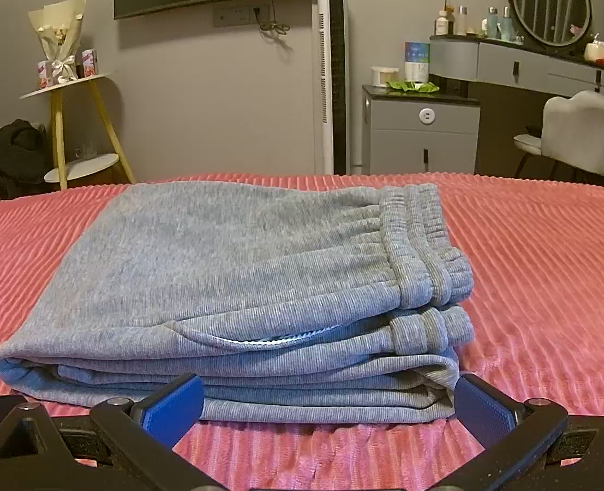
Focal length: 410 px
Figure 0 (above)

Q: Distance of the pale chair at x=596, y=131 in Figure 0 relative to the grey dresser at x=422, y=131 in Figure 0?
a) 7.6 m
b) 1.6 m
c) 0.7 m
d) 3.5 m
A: c
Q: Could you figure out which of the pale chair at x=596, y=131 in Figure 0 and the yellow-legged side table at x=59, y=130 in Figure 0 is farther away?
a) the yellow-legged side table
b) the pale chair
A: a
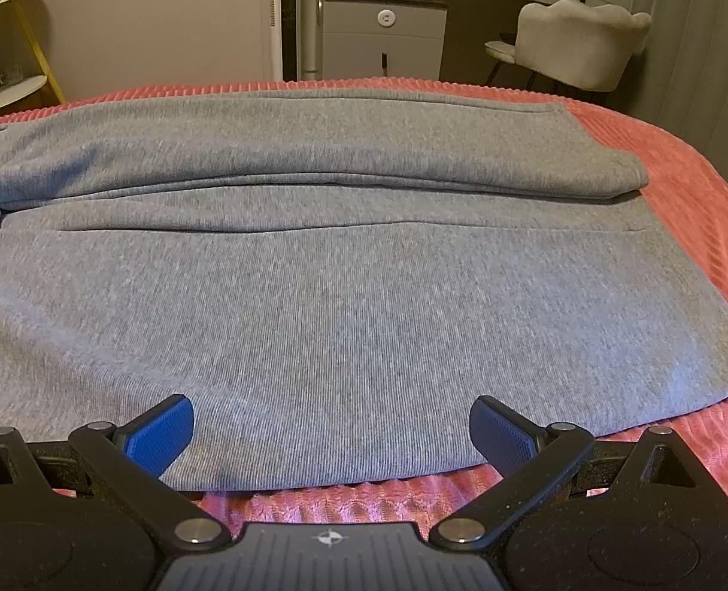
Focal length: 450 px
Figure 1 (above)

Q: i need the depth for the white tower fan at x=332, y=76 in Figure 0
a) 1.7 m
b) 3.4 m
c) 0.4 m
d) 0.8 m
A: a
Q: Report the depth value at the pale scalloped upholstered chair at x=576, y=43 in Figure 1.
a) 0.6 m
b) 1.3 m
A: b
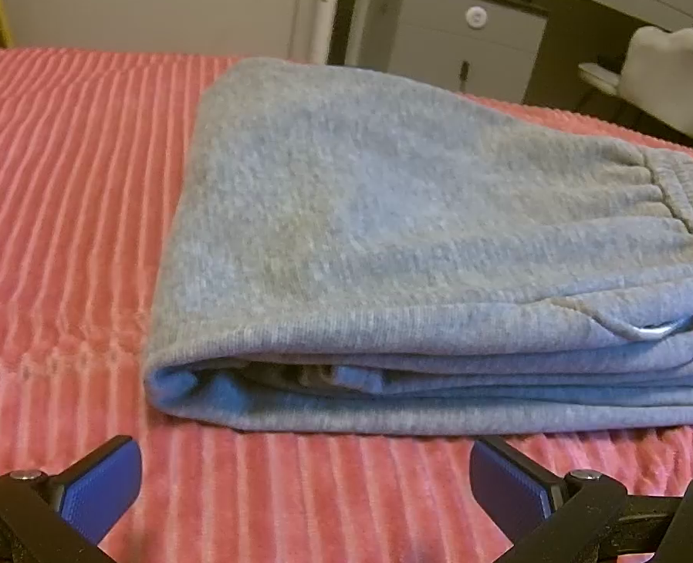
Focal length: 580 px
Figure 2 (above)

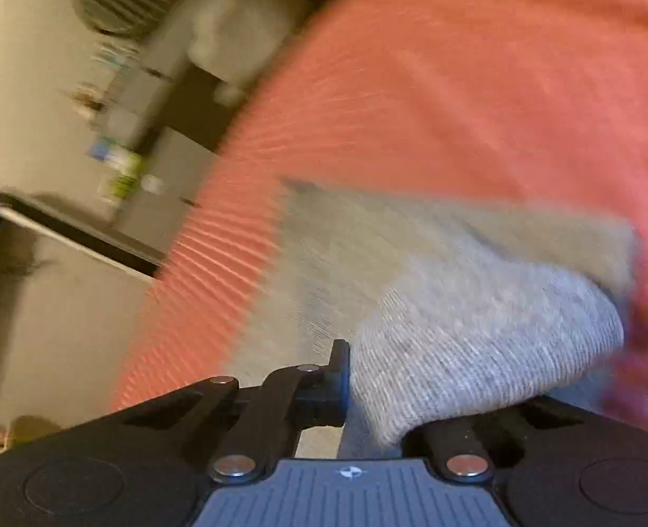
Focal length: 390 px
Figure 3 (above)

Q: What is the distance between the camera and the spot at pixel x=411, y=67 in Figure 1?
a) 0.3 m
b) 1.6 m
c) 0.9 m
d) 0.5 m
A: b
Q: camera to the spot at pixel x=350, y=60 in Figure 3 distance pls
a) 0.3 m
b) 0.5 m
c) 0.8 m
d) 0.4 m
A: d
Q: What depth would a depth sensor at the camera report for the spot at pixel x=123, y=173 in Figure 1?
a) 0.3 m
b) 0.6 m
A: a
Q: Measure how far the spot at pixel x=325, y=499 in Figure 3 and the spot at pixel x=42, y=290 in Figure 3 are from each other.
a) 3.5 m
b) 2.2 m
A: b
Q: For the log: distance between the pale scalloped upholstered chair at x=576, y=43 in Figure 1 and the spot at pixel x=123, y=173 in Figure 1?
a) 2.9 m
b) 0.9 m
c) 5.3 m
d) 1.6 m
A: d
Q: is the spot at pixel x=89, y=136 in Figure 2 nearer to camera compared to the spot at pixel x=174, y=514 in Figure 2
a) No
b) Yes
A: a
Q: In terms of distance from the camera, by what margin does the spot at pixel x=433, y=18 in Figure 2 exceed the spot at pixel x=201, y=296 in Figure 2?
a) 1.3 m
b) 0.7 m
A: a
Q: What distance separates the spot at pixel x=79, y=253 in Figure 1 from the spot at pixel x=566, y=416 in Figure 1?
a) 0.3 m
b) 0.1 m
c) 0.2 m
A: a
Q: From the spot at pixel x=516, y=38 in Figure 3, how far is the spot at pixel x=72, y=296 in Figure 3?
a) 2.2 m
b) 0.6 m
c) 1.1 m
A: a
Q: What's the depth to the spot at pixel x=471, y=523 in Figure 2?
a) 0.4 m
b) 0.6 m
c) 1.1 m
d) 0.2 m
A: d
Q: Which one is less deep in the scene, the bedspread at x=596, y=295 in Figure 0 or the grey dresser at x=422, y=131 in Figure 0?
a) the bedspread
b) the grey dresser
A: a
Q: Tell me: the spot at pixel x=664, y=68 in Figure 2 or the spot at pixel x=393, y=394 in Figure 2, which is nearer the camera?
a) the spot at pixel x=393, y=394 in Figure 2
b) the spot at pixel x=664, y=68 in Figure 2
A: a
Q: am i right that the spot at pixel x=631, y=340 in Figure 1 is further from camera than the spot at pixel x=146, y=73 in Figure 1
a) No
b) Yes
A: a
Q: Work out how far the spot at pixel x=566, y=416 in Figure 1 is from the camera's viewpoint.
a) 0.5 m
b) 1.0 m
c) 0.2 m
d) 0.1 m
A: c
